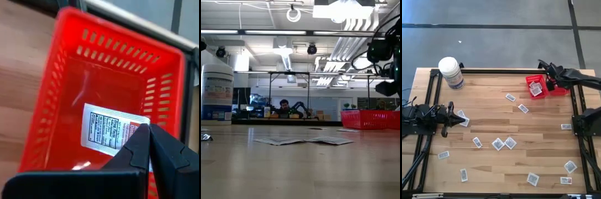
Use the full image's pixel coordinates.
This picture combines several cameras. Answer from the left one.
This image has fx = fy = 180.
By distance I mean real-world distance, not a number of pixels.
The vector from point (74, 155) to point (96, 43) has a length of 102 millimetres.
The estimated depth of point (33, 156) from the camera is 128 millimetres.
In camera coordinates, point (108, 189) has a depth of 36 millimetres.
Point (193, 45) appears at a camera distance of 215 millimetres.
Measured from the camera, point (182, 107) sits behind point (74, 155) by 31 millimetres.
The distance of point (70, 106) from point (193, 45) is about 171 millimetres.
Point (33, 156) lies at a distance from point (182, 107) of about 162 millimetres.
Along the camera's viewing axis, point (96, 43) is 160 millimetres out.
